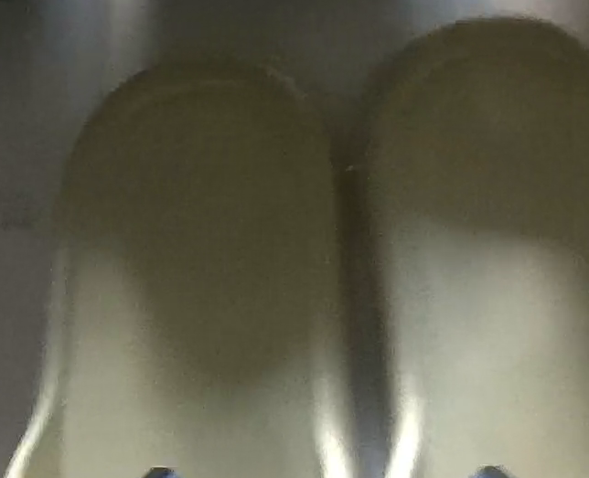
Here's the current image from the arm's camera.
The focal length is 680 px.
Report the depth value at pixel (130, 261). Report lengths in cm.
Answer:
18.8
Has pixel (357, 179) got more than 9 cm of space between it and the camera? (yes/no)
Answer:
Yes.
Give an estimate of the distance between pixel (286, 273) and pixel (267, 242). Report lengths in cm.
Answer:
1.0
Along the viewing direction, how far away is pixel (505, 8)? Report lengths in cm.
Answer:
18.1
Tell me how far into the scene pixel (194, 212) sits, measured from the camera. Report lengths in cm.
Answer:
18.7
Estimate the camera's range to pixel (267, 242). Report lengths in cm.
Answer:
18.1
Where along the depth axis is pixel (286, 273), counting from the camera? Report lengths in cm.
Answer:
17.8
Length of the straight line joining pixel (194, 212) and pixel (176, 9)? Report lengths in cm.
Answer:
6.6
